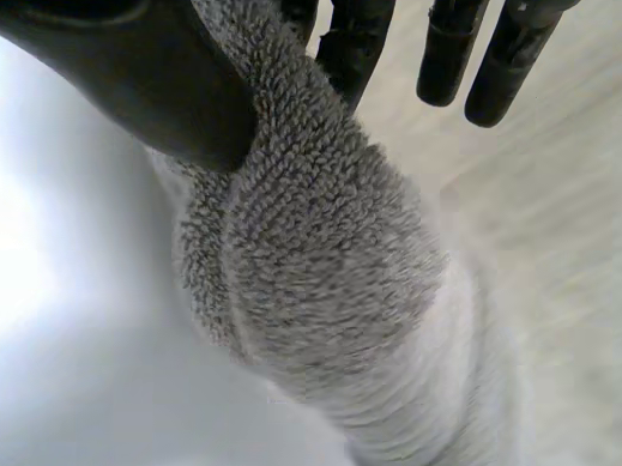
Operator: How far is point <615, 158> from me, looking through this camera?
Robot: 23.6 in
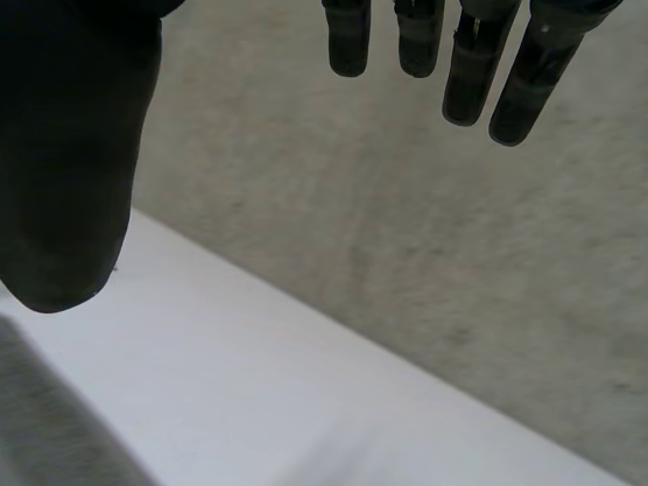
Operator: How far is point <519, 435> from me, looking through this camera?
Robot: 23.0 in
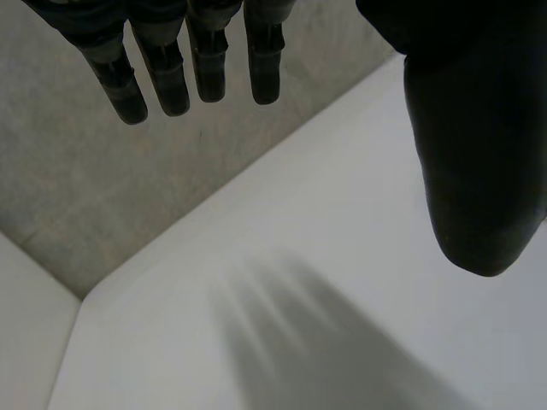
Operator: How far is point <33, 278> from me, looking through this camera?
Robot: 20.9 in
